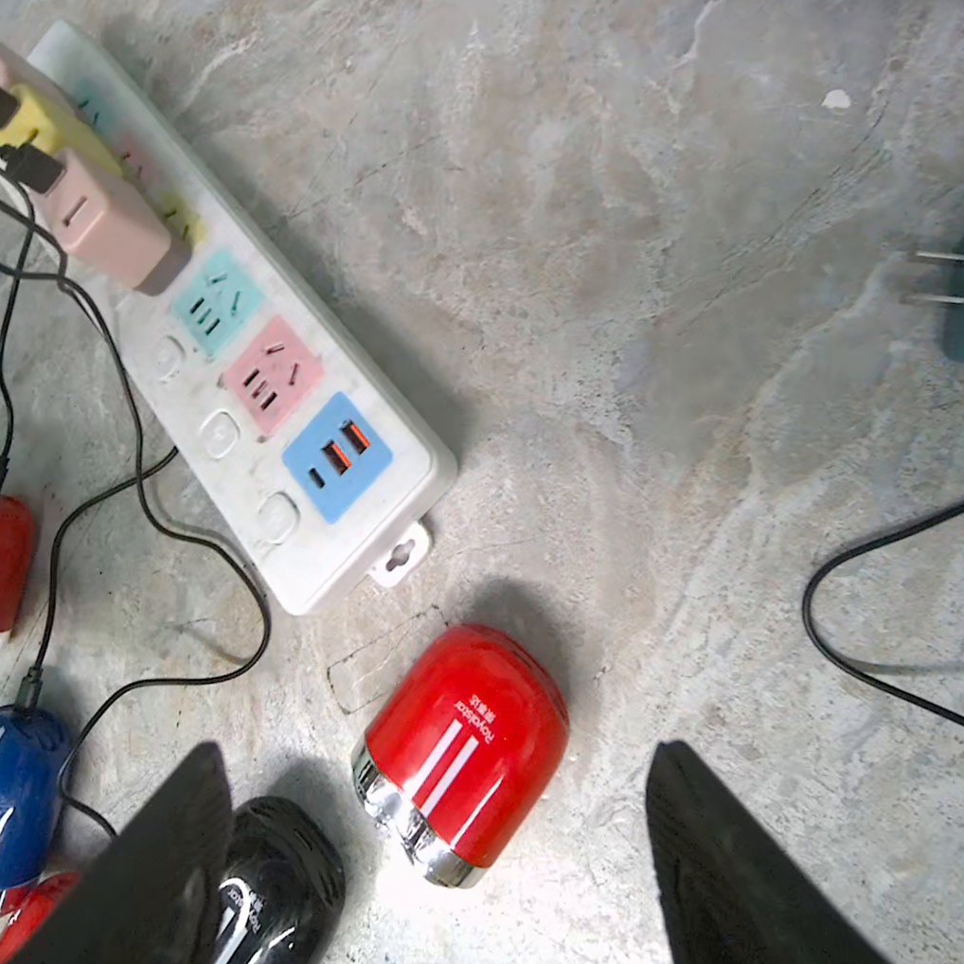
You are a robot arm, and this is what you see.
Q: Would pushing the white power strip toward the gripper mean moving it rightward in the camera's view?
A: yes
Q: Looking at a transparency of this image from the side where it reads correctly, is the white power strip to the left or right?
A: left
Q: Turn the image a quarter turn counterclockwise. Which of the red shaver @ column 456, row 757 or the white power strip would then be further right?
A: the red shaver
